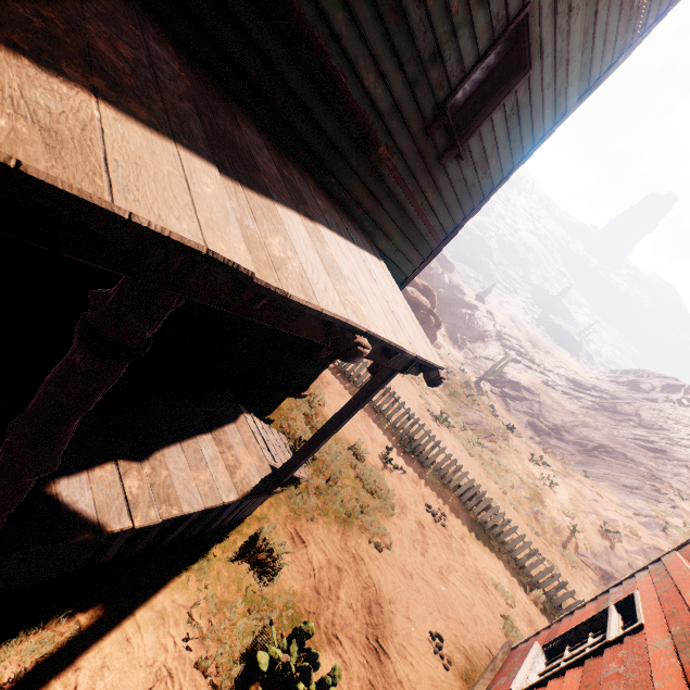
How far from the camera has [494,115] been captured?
4796 mm

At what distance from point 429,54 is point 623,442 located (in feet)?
148

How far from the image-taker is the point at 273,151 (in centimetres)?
292

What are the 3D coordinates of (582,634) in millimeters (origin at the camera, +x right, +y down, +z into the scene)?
(3001, 3642, 4382)

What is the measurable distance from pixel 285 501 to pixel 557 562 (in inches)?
535

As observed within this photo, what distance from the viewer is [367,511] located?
24.4ft

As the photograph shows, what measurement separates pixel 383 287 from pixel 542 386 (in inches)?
2082

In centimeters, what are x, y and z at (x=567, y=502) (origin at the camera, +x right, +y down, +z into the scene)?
(1129, 797, 1761)

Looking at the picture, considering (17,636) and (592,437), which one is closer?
(17,636)

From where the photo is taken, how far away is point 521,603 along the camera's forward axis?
29.2ft

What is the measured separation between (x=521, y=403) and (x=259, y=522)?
142 ft

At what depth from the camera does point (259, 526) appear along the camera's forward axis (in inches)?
205

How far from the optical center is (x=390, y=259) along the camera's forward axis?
5792mm

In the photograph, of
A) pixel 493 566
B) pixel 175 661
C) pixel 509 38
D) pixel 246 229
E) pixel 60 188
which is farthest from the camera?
pixel 493 566

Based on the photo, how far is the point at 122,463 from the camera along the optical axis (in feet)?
11.2

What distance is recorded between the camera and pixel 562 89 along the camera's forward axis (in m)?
5.20

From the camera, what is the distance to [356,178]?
4261mm

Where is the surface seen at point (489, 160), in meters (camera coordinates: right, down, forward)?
(2.25, -2.87, 5.41)

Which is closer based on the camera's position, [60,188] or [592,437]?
[60,188]

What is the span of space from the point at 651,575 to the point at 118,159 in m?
6.87

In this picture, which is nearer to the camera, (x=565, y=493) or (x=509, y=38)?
(x=509, y=38)

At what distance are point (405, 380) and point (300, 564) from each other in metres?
14.3

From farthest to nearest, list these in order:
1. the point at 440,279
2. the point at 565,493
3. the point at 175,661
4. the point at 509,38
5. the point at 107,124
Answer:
the point at 440,279
the point at 565,493
the point at 509,38
the point at 175,661
the point at 107,124
